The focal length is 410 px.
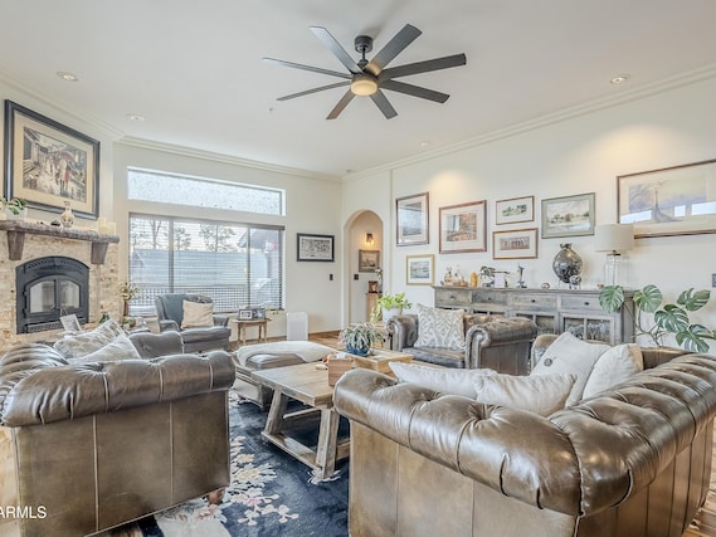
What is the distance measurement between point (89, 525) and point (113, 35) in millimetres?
3348

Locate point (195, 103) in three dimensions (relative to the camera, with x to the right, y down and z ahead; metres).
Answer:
(-1.78, -1.81, 4.47)

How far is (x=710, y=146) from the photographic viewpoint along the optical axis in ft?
12.2

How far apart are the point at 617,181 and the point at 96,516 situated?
198 inches

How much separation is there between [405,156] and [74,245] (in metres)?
4.74

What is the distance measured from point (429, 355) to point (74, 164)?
4.66 meters

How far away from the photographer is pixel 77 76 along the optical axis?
3885 millimetres

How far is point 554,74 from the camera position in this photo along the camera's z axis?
381cm

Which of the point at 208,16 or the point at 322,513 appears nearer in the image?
the point at 322,513

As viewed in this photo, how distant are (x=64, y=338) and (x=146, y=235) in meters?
4.02

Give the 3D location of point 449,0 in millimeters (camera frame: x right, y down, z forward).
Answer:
(621, -1811, 2747)

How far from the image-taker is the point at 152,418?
1881 millimetres

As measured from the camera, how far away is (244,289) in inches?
272

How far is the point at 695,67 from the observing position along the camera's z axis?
12.1 ft

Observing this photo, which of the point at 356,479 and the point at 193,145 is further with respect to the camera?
the point at 193,145

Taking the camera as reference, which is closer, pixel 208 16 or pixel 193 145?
pixel 208 16

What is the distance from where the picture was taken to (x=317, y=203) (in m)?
7.72

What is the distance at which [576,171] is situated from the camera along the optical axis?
15.2ft

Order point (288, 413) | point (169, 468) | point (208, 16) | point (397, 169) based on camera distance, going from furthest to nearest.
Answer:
point (397, 169)
point (288, 413)
point (208, 16)
point (169, 468)

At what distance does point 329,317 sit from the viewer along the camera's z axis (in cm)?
779

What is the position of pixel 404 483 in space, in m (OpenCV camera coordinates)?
(0.16, 0.76, 1.44)

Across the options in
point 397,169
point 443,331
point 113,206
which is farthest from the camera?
point 397,169

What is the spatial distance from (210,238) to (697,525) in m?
6.36
